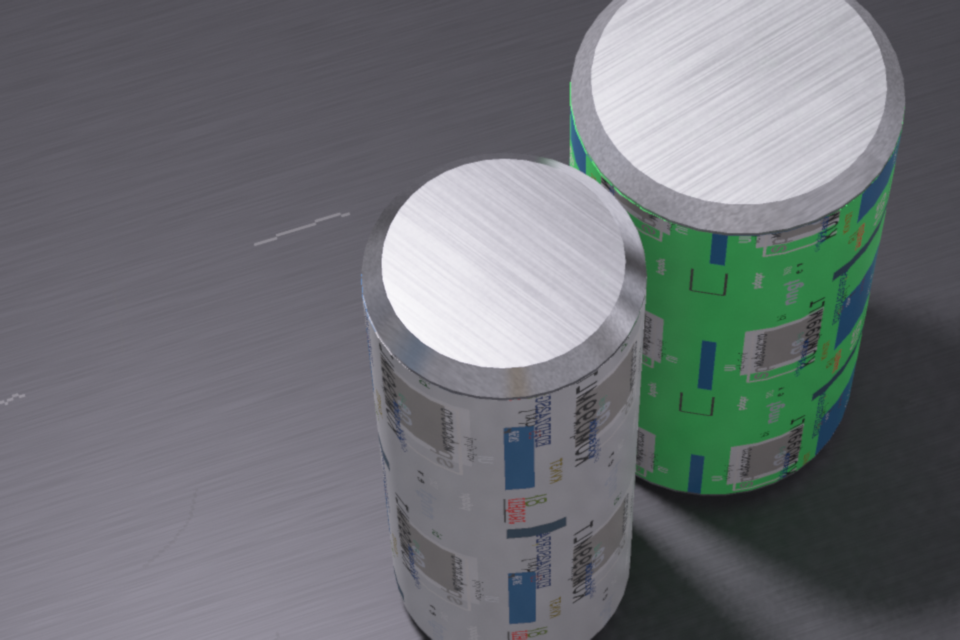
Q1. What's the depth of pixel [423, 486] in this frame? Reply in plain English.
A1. Pixel [423, 486] sits 55.1 centimetres from the camera.

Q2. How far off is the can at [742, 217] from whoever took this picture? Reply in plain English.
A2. The range from the camera to the can at [742, 217] is 53.7 centimetres.

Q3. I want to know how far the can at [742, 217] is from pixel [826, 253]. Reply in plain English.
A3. Taking depth into account, the can at [742, 217] and pixel [826, 253] are 2.5 centimetres apart.

